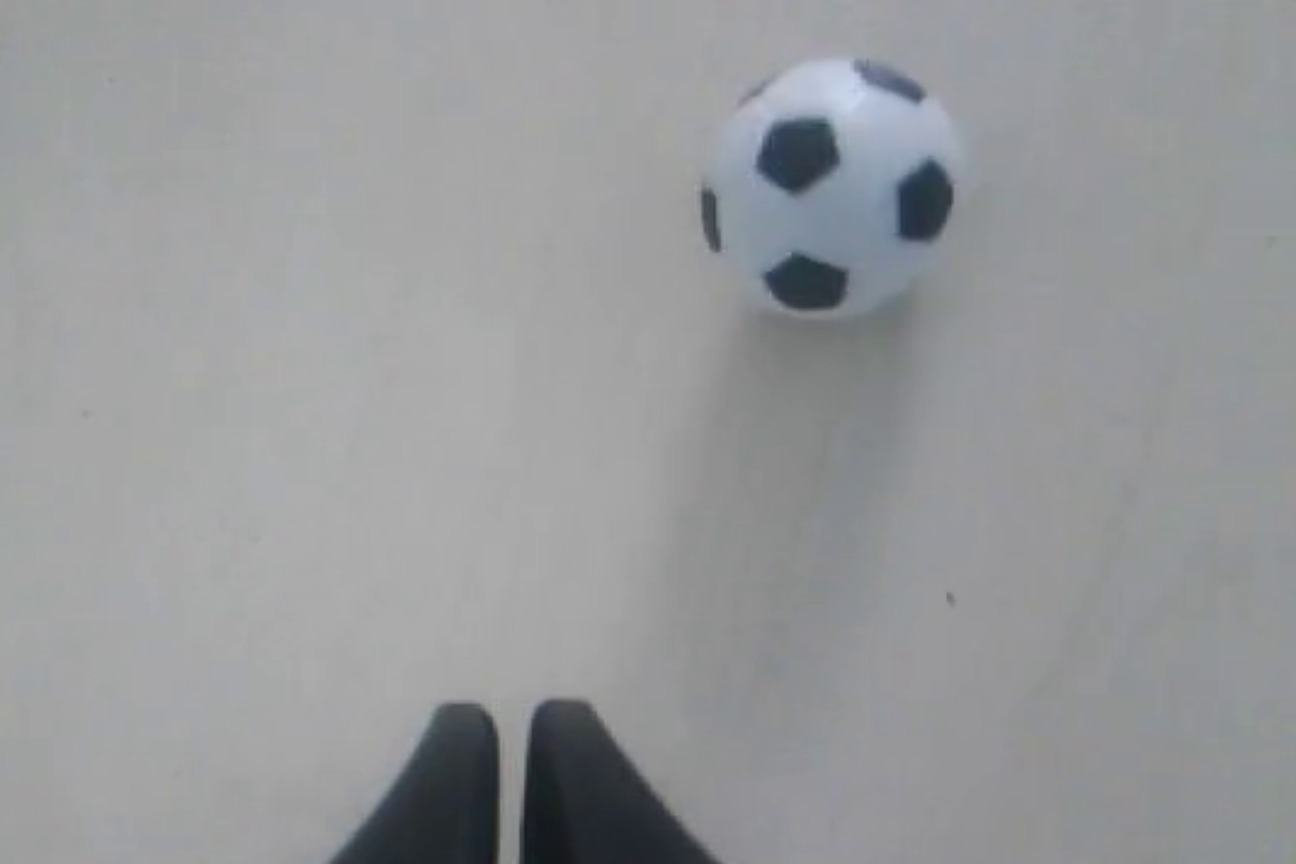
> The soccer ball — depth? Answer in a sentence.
It's 14.9 cm away.
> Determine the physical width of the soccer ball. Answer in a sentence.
I'd say 3.1 cm.
